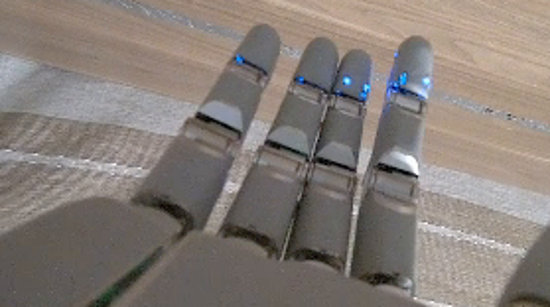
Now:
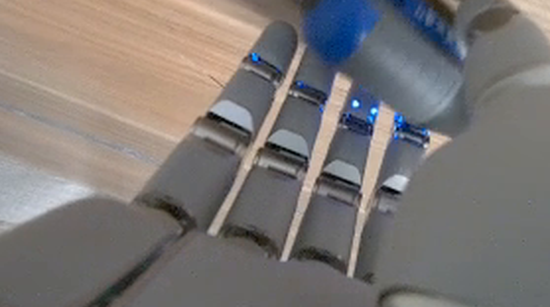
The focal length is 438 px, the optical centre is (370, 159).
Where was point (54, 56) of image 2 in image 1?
out of view
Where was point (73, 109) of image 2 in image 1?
out of view
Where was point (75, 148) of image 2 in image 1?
out of view
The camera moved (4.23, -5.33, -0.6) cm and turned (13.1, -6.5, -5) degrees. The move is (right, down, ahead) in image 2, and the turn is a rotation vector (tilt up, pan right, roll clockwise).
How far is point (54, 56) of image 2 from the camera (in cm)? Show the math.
Match in image 1: out of view, so can't triangulate
Depth by eye: about 27.9 cm
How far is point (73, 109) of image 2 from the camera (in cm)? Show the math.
Match in image 1: out of view, so can't triangulate
Depth by eye: about 35.9 cm
